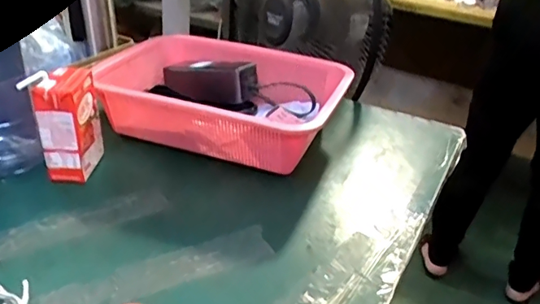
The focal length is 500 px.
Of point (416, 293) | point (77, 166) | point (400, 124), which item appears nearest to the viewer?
point (77, 166)

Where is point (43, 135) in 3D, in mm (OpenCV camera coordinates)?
(-233, -17, 514)

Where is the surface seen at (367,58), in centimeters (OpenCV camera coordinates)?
(14.1, -13.7, 72.8)

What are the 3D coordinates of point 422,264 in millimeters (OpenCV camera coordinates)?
(444, 328, 1456)

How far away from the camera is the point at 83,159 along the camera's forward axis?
54.6 cm

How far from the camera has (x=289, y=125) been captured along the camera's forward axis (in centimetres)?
52.7

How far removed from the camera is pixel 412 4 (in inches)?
57.80

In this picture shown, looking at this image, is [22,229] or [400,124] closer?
[22,229]

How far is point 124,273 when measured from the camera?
0.434 m

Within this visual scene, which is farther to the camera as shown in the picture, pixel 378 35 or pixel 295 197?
pixel 378 35

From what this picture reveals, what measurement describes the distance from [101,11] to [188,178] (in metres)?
0.323

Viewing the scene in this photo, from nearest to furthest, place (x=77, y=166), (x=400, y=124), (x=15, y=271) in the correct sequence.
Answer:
(x=15, y=271) → (x=77, y=166) → (x=400, y=124)

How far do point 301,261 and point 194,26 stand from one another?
4.958ft

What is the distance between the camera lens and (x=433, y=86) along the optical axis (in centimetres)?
178.0

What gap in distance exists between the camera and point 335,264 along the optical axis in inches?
17.97

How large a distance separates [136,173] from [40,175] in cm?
10.1

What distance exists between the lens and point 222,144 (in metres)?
0.569

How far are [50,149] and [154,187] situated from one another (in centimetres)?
11.3

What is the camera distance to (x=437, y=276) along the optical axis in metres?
1.455

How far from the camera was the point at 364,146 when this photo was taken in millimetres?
634

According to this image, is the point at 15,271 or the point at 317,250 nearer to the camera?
the point at 15,271

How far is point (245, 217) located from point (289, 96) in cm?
23.9

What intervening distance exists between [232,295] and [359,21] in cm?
54.8
